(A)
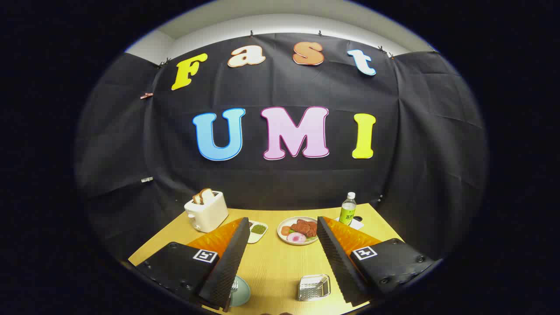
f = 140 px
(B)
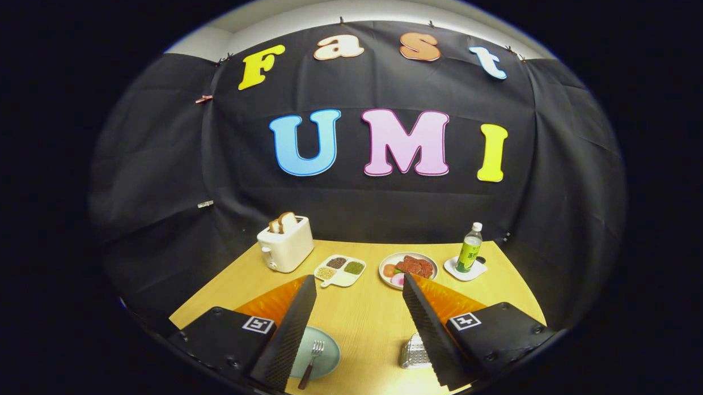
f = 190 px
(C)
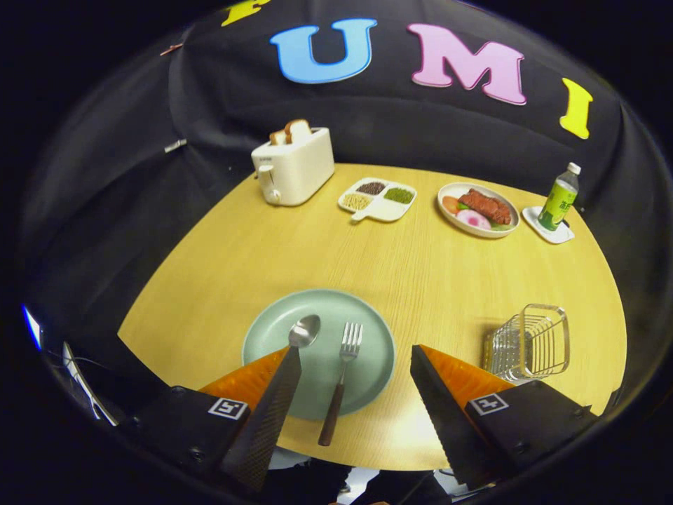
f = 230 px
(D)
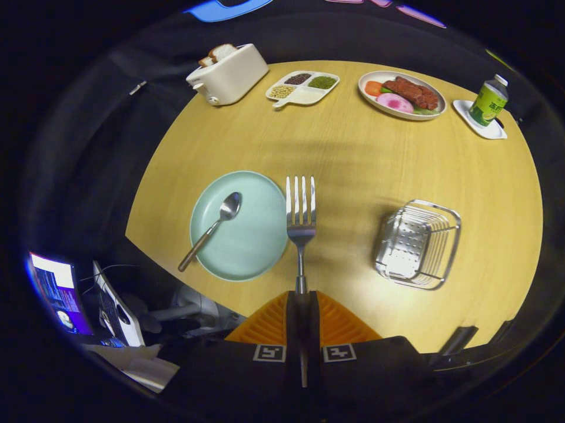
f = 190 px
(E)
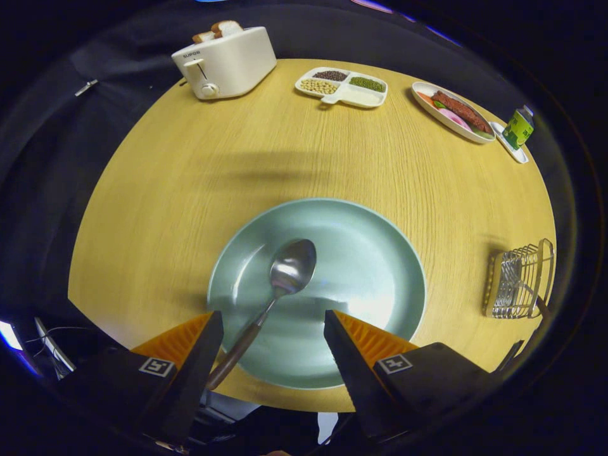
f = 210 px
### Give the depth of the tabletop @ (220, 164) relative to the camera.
Around 24.9 centimeters.

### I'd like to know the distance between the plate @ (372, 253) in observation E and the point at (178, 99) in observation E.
Around 56.7 centimeters.

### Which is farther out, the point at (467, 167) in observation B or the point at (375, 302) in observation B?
The point at (467, 167) in observation B.

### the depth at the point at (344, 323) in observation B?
Around 36.9 centimeters.

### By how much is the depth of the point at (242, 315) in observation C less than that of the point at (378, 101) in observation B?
35.1 centimeters.

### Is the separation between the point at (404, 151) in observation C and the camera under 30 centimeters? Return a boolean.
False

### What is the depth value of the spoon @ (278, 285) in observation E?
Around 18.3 centimeters.

